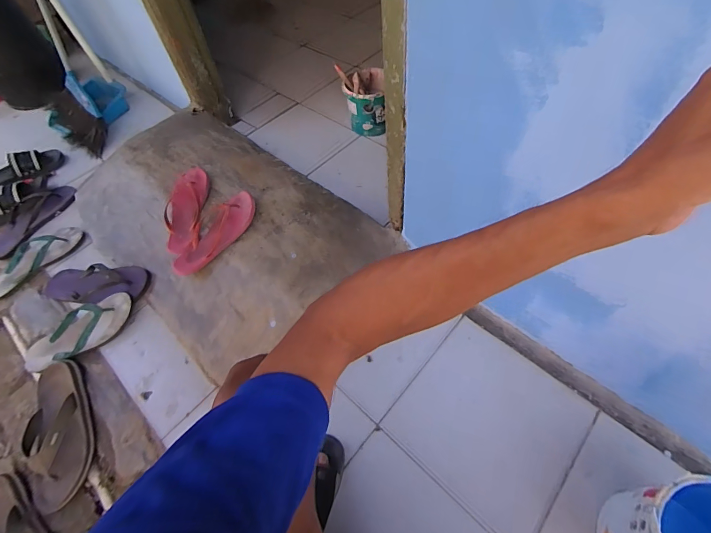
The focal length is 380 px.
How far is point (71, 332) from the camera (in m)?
0.85
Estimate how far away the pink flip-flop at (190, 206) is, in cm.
97.8
